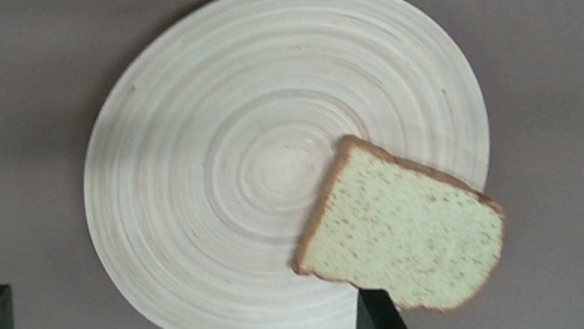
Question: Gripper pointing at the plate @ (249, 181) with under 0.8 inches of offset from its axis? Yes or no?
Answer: No

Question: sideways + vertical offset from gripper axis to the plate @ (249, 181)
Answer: Move the gripper 3.0 centimeters right and 3.9 centimeters down.

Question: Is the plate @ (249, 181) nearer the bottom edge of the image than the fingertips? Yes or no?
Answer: No.

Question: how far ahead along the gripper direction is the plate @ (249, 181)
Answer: 27.8 centimeters more.

